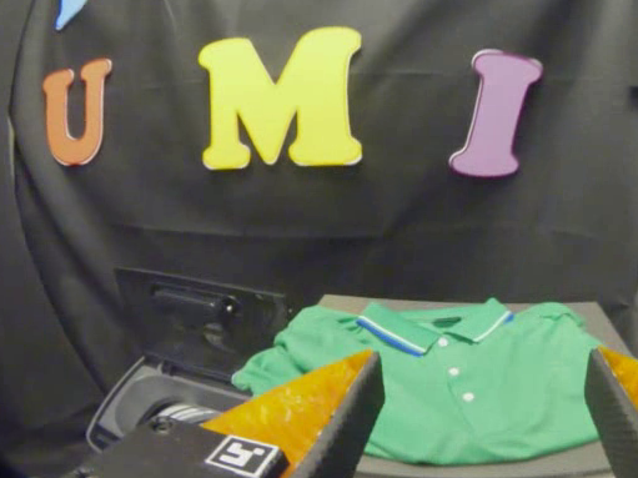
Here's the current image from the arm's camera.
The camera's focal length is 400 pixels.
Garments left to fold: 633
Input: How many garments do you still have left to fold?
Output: I have 633 garments left to fold.
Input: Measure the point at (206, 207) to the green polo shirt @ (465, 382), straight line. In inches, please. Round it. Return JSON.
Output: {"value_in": 30}
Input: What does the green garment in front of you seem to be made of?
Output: Knitted fabric
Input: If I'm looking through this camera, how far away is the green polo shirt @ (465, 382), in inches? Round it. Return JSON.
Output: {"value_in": 12}
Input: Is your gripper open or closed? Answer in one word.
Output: Open
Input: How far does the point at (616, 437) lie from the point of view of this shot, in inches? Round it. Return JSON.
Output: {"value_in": 3}
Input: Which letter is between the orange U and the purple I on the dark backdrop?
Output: The yellow M
